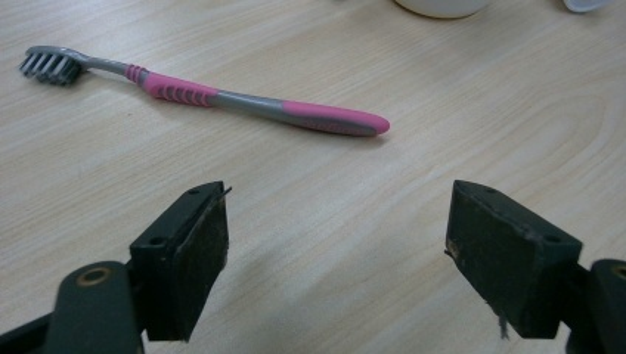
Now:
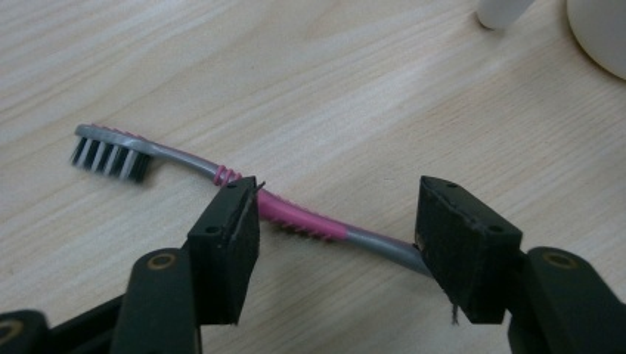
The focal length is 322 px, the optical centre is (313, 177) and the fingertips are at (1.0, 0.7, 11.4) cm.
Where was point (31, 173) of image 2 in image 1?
out of view
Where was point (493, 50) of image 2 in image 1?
[338, 7]
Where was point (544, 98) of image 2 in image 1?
[374, 29]
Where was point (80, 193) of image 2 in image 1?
[22, 96]
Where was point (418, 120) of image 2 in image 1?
[283, 44]
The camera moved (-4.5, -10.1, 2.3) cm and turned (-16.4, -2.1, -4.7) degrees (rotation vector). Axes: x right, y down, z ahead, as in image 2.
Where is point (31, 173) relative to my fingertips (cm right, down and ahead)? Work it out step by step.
Same point in image 1: out of view, so can't triangulate
Depth by eye ≈ 12.2 cm
Right of the camera = (x - centre x) · depth / focal length = (31 - 313) · 12.2 / 322 = -10.7 cm
Down from the camera = (y - centre y) · depth / focal length = (173 - 177) · 12.2 / 322 = -0.2 cm
From the fingertips = (right, down, depth) - fingertips = (-10.7, -0.2, 12.2) - (1.0, 0.7, 11.4) = (-11.7, -0.9, 0.8) cm
Would the fingertips close on that exact spot? no
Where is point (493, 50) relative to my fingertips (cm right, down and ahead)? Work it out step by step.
Same point in image 1: (338, 7)
Lens distortion: small
With the camera's turn undone = (338, 7) rotated by (16.4, 2.1, 4.7) degrees = (379, -134)
Disparity in y = -134 - 50 = -184 px
Pixels from centre = -134 - 177 = -311 px
Depth = (focal length · move down - pixels from centre · move ahead) / disparity = (322 · (-10.1) - (-311) · 2.3) / (-184) = (-3252.2 - (-715.3)) / (-184) = -2536.9 / (-184) = 13.8 cm
Right of the camera = (x - centre x) · depth / focal length = (493 - 313) · 13.8 / 322 = 7.7 cm
Down from the camera = (y - centre y) · depth / focal length = (50 - 177) · 13.8 / 322 = -5.4 cm
From the fingertips = (right, down, depth) - fingertips = (7.7, -5.4, 13.8) - (1.0, 0.7, 11.4) = (6.7, -6.1, 2.4) cm
Would the fingertips close on that exact spot? no
